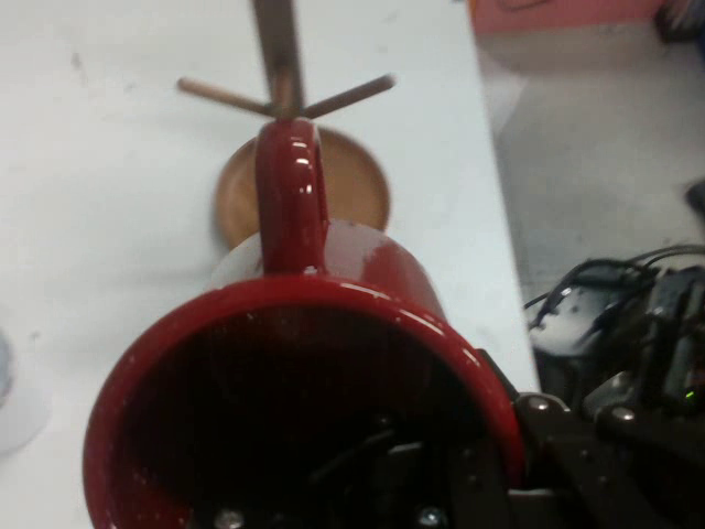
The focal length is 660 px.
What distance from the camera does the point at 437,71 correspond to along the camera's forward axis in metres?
0.64

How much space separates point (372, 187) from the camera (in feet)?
1.88

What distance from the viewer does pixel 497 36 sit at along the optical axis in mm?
1407

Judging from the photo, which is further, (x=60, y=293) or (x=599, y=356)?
(x=599, y=356)

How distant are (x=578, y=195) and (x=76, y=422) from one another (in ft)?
3.38

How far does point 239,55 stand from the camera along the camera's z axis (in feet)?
2.10

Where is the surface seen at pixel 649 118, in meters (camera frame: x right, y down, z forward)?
(0.588, -0.289, 1.336)

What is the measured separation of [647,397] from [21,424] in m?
0.70

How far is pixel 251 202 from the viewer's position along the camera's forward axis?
0.57m

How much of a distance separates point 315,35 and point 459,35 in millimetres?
140

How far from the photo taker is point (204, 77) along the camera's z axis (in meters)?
0.63

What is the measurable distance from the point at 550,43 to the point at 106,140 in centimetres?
108.2

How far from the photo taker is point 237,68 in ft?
2.08

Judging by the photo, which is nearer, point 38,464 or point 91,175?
point 38,464

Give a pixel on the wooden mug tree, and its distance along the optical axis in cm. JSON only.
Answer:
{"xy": [289, 99], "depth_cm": 36.7}

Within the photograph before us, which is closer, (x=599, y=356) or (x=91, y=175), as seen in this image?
(x=91, y=175)

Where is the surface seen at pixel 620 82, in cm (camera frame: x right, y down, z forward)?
(54.5, -37.0, 137.0)

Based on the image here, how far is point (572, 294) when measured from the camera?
3.402 ft

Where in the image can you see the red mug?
(321, 376)
